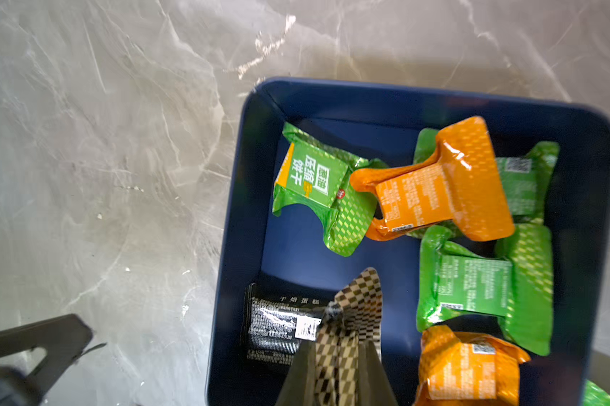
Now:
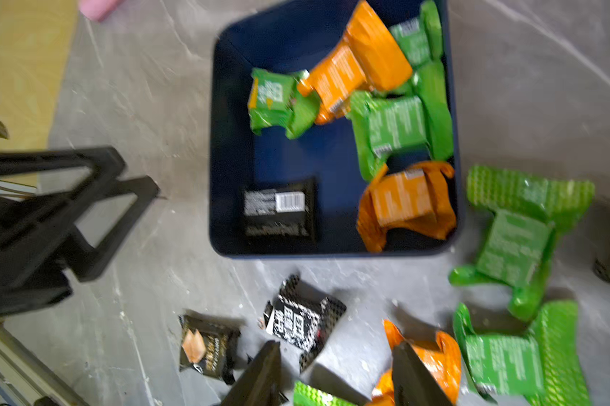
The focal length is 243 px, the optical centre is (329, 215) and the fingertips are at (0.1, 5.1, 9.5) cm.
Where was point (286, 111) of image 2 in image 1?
[330, 208]
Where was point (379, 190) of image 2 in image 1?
[439, 358]
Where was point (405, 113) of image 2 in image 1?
[490, 274]
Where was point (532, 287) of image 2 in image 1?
out of view
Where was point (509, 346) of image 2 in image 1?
out of view
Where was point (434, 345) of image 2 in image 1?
out of view
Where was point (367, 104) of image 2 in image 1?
[443, 240]
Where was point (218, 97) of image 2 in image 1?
[242, 164]
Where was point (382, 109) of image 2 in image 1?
[462, 257]
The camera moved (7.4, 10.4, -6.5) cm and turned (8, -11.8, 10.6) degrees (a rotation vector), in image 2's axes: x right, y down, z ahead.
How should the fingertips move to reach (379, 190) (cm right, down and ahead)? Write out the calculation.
Match in image 1: (439, 358)
Lens distortion: small
With the camera's turn undone = (439, 358) rotated by (-8, 11.8, -10.6) degrees = (559, 400)
Disparity in y = 400 - 190 = 210 px
Pixels from centre = 400 - 215 = 185 px
Depth = (focal length × move down - pixels from centre × move ahead) / disparity = (243 × 10.4 - 185 × (-6.5)) / 210 = (2527.2 - (-1202.5)) / 210 = 3729.7 / 210 = 17.8 cm
Right of the camera = (x - centre x) × depth / focal length = (379 - 329) × 17.8 / 243 = 3.7 cm
Down from the camera = (y - centre y) × depth / focal length = (190 - 215) × 17.8 / 243 = -1.8 cm
From the fingertips = (right, down, depth) - fingertips = (3.7, -1.8, 17.8) - (0.1, 5.1, 9.5) = (3.6, -6.9, 8.3) cm
Between the fingers? no
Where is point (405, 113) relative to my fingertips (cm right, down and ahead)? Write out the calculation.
Match in image 1: (490, 274)
Lens distortion: small
With the camera's turn undone = (490, 274) rotated by (-8, 11.8, -10.6) degrees = (599, 283)
Disparity in x = 599 - 405 = 194 px
Pixels from centre = 599 - 329 = 270 px
Depth = (focal length × move right - pixels from centre × move ahead) / disparity = (243 × 7.4 - 270 × (-6.5)) / 194 = (1798.2 - (-1755)) / 194 = 3553.2 / 194 = 18.3 cm
Right of the camera ≈ 5.7 cm
Down from the camera ≈ -7.2 cm
From the fingertips = (right, down, depth) - fingertips = (5.7, -7.2, 18.3) - (0.1, 5.1, 9.5) = (5.6, -12.3, 8.8) cm
Between the fingers? no
